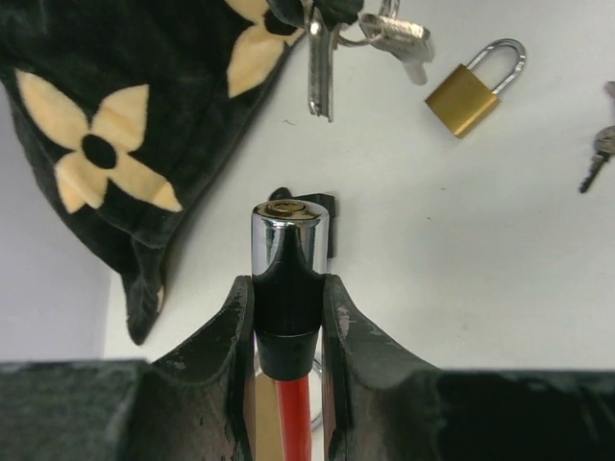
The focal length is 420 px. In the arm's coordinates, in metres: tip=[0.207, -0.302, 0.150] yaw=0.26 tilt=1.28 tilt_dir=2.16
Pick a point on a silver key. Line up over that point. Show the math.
Silver key: pixel (401, 45)
Spot straight below the gripper: (468, 302)
Error right in the image: about 0.065 m (measured in the arm's xy plane; from this camera angle, the point appears left of the landing spot)
Error up in the image: about 0.050 m
Image right, in the arm's axes = (cos(yaw), sin(yaw)) = (cos(0.26), sin(0.26)) = (0.966, 0.257)
Image up, in the arm's axes = (-sin(yaw), cos(yaw)) = (-0.257, 0.966)
Move = error right * image right + error up * image up = 0.065 * (0.966, 0.257) + 0.050 * (-0.257, 0.966) = (0.050, 0.065) m
Goal = tip + move = (0.207, -0.302) + (0.050, 0.065) = (0.257, -0.237) m
Length of the move = sqrt(0.050^2 + 0.065^2) = 0.082 m
Lined up before the move (within 0.02 m)? 0.082 >= 0.02, so no
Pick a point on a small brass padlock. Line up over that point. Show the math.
Small brass padlock: pixel (463, 100)
Spot straight below the gripper: (468, 302)
Error right in the image: about 0.016 m
Error up in the image: about 0.120 m
Image right, in the arm's axes = (cos(yaw), sin(yaw)) = (cos(0.26), sin(0.26)) = (0.966, 0.257)
Image up, in the arm's axes = (-sin(yaw), cos(yaw)) = (-0.257, 0.966)
Move = error right * image right + error up * image up = 0.016 * (0.966, 0.257) + 0.120 * (-0.257, 0.966) = (-0.015, 0.120) m
Goal = tip + move = (0.207, -0.302) + (-0.015, 0.120) = (0.192, -0.182) m
Length of the move = sqrt((-0.015)^2 + 0.120^2) = 0.121 m
Lined up before the move (within 0.02 m)? 0.121 >= 0.02, so no
